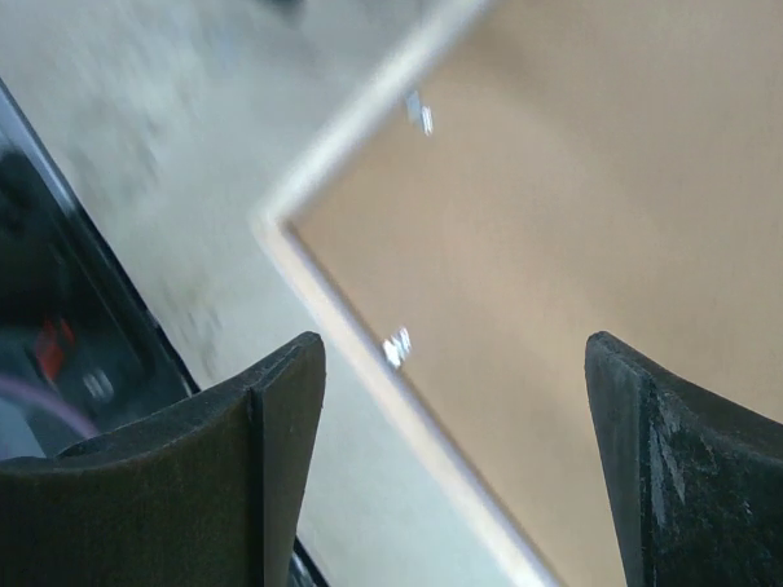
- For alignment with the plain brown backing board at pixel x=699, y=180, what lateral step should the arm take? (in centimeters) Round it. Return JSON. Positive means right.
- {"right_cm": 11}
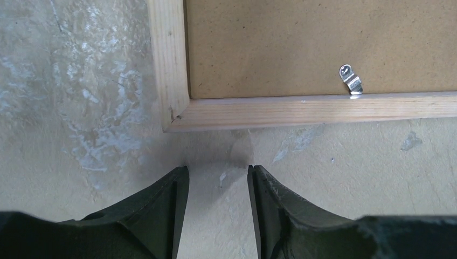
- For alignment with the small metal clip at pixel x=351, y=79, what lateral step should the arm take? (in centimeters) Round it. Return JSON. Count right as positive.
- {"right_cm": 8}
